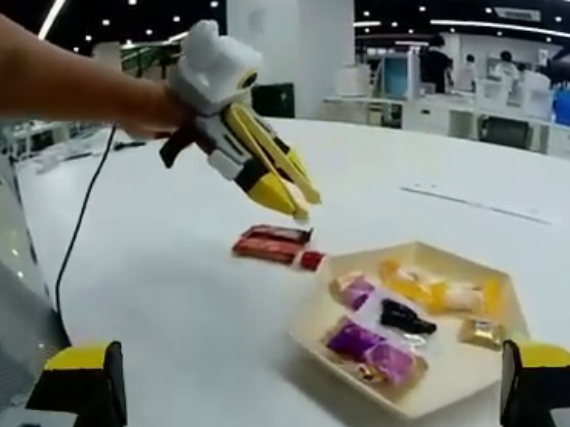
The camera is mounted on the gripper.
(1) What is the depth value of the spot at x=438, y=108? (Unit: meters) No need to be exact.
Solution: 2.18 m
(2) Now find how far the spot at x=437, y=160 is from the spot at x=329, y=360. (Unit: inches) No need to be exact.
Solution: 28 in
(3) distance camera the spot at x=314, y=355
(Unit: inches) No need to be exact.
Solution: 9 in
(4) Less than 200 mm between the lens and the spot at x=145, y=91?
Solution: no
